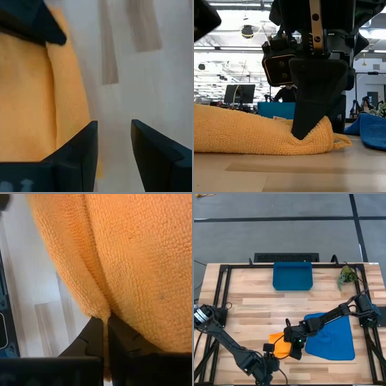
1. need the TCP aimed at the orange towel at pixel (100, 308), camera frame up or down?
Up
